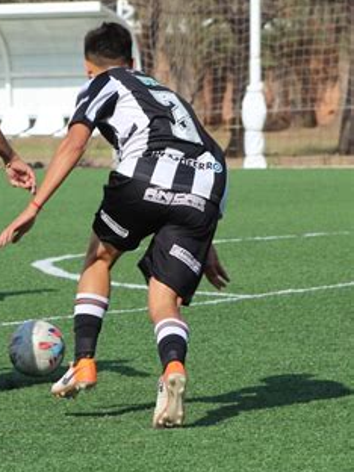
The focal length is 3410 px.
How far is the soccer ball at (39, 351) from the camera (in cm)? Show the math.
Edge pixels: (37, 319), (37, 377)
Physical size ≈ 25.0 cm
Apparent size = 377 - 319 = 58 px
Depth = focal length × physical size / apparent size = 3410 × 25.0 / 58 = 1469.8 cm
